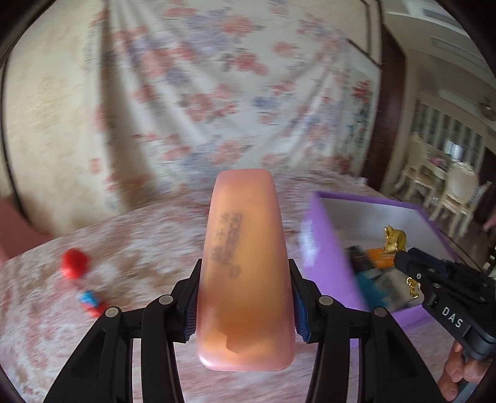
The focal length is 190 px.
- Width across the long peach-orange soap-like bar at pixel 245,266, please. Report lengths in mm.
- 45mm
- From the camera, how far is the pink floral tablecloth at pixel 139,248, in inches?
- 13.5in
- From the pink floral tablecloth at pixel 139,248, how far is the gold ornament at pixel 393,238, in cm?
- 41.2cm
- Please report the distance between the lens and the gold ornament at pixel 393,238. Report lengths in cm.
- 13.9cm
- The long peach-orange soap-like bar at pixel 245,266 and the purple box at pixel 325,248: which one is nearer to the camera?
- the long peach-orange soap-like bar
